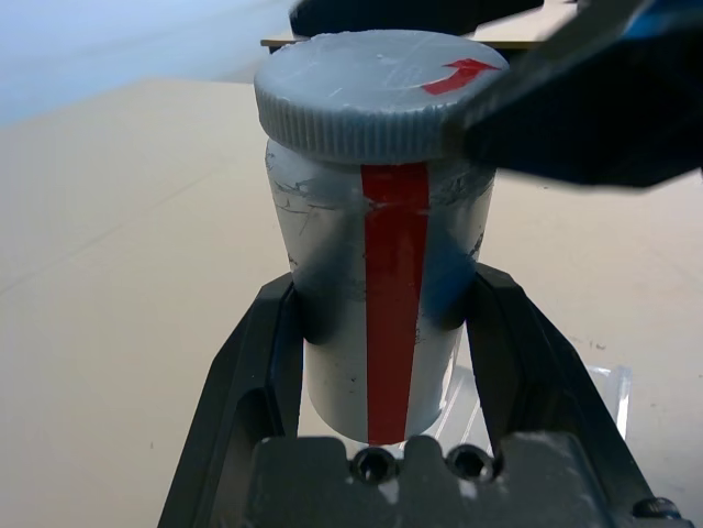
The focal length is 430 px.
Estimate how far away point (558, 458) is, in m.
0.061
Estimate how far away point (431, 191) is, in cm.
8.4
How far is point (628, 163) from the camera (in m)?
0.066
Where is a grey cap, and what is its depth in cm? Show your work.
Position in the image: (367, 96)
Edges: (256, 96), (465, 96)
Apparent size = 465 - 256 = 209 px
True size: about 4.0 cm
Depth = focal length * true size / apparent size = 430 * 4.0 / 209 = 8.2 cm
